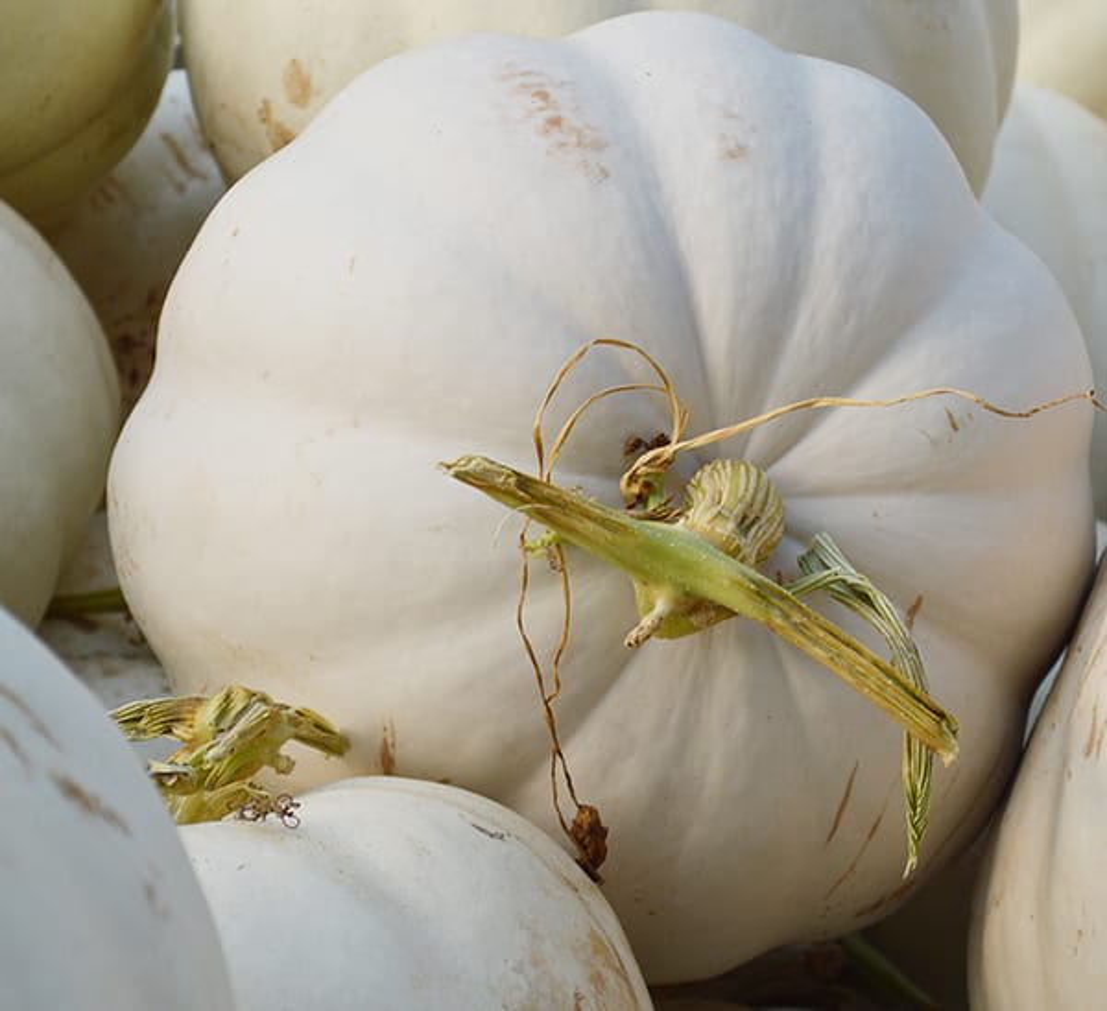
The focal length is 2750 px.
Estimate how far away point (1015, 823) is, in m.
0.754
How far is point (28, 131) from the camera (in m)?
0.929
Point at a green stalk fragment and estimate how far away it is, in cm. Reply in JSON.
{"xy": [709, 585], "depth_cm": 65.5}
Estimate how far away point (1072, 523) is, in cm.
77.1
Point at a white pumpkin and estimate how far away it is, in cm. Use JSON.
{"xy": [464, 353], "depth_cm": 71.3}
